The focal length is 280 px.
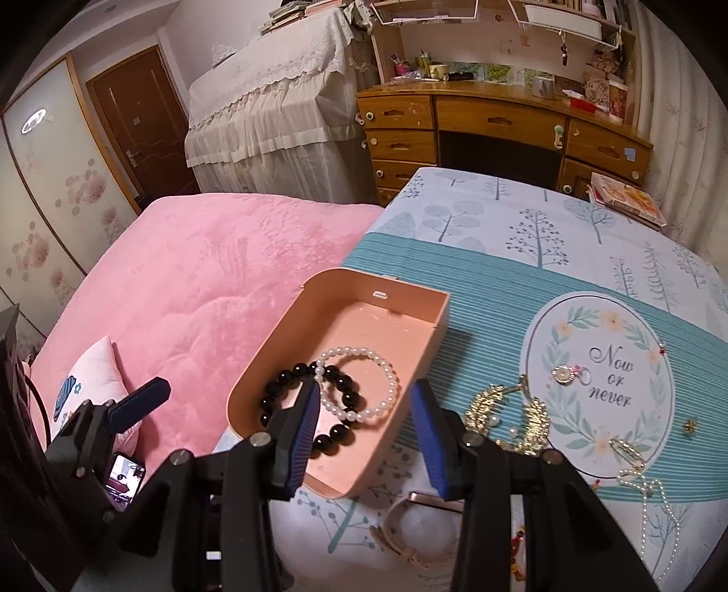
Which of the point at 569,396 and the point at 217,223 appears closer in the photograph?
the point at 569,396

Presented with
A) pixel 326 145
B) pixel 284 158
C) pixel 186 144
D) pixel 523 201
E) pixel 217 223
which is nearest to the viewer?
pixel 523 201

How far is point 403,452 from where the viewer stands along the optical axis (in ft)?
0.650

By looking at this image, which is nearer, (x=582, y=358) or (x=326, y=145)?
(x=582, y=358)

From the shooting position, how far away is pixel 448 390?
0.725 feet

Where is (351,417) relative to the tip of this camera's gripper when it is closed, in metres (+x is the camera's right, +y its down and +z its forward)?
(-0.012, 0.043, 0.074)

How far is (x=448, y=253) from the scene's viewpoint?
0.317 m

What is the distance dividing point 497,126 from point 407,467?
106.4 centimetres

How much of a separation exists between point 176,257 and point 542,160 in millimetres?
1323

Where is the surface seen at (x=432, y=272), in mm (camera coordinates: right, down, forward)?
(75, -47, 305)

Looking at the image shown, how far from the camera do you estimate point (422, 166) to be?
1.063 meters

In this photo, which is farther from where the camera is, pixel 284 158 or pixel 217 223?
pixel 284 158

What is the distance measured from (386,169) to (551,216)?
1011 mm

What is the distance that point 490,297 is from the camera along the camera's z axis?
267mm

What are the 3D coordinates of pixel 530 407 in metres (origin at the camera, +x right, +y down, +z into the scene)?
(0.136, 0.077, 0.191)

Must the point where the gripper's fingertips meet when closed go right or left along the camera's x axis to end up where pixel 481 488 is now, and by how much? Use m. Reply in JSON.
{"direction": "right", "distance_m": 0.028}

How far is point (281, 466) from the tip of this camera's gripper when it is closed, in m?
0.066

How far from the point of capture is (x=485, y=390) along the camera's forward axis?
0.212 m

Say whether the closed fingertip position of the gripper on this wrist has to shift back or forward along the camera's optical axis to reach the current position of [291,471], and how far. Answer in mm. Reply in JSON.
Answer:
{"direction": "back", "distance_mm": 61}

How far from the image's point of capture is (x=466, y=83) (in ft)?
2.803

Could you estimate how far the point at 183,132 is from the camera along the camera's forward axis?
2092 millimetres

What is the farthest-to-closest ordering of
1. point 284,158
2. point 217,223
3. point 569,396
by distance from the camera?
point 284,158 > point 217,223 > point 569,396

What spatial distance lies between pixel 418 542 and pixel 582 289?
300mm

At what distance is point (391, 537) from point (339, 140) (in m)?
1.351

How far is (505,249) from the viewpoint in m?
0.304

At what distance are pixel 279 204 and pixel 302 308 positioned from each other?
0.608m

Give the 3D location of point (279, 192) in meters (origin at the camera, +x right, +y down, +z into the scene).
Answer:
(-0.502, -0.707, 1.458)
